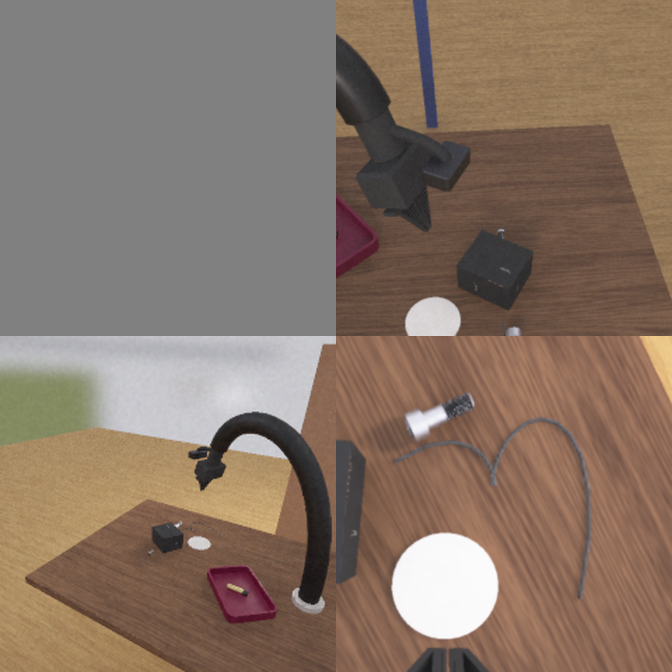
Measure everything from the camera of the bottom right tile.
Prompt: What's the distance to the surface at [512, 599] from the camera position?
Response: 35 cm

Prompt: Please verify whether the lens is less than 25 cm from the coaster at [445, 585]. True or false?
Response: false

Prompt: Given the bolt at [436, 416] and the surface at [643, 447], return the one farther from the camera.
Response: the surface at [643, 447]

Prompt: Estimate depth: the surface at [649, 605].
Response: 37 cm

